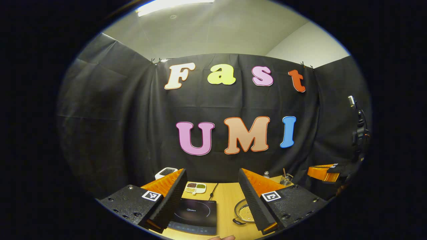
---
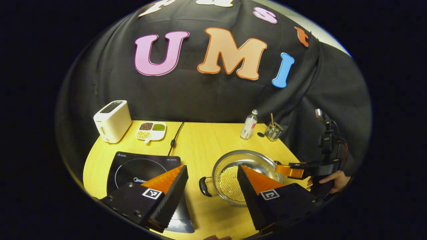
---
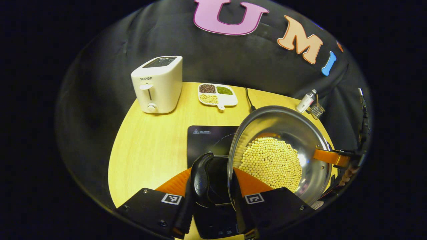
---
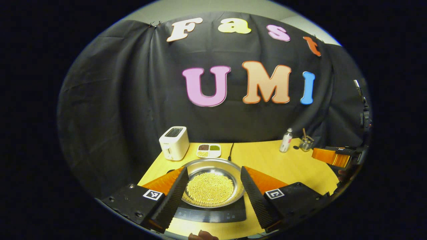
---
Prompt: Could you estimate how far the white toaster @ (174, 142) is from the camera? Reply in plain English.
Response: From the viewpoint of this photo, the white toaster @ (174, 142) is 50.7cm away.

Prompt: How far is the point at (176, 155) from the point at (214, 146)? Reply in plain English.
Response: The distance of the point at (176, 155) from the point at (214, 146) is about 26.1cm.

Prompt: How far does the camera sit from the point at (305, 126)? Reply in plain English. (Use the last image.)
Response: Looking through the camera, the point at (305, 126) is about 59.6cm away.

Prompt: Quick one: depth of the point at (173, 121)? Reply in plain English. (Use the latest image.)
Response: The camera is separated from the point at (173, 121) by 74.7cm.

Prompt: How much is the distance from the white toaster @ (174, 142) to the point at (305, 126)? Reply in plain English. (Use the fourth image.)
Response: The estimated distance from the point at (305, 126) to the white toaster @ (174, 142) is 91.9cm.

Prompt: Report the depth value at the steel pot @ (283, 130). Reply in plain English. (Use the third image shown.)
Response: The scene depth at the steel pot @ (283, 130) is 21.7cm.

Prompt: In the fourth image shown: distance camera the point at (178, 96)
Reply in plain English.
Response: The point at (178, 96) lies at roughly 66.5cm from the camera.

